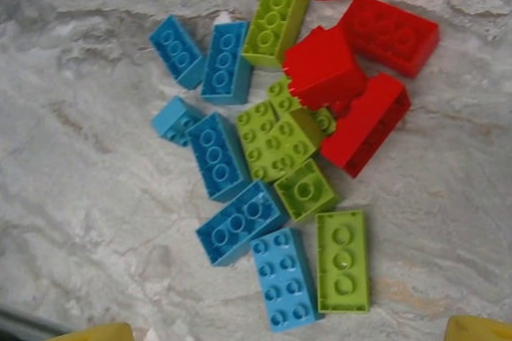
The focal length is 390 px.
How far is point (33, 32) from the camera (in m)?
0.476
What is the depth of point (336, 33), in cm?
23.9
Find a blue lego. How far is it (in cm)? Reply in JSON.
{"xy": [256, 214], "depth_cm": 28.1}
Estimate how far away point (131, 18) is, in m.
0.403
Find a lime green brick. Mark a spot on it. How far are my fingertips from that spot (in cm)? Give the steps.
Where the fingertips would meet: at (289, 338), depth ≈ 9.3 cm
Lime green brick: at (278, 19), depth ≈ 29.9 cm
Ahead = object depth - fingertip depth = 29.9 - 9.3 = 20.6 cm
Right of the fingertips ≈ -0.6 cm
Down from the fingertips ≈ -16.6 cm
Distance = √(ahead² + right² + down²) = √(20.6² + (-0.6)² + (-16.6)²) = 26.5 cm
